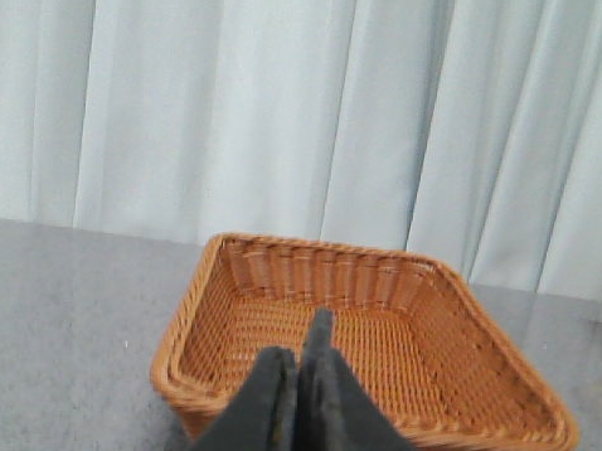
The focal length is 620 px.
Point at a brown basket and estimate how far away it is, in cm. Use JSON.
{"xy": [435, 362], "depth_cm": 52.0}
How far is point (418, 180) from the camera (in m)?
0.792
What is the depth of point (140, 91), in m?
0.756
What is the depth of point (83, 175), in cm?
78.2
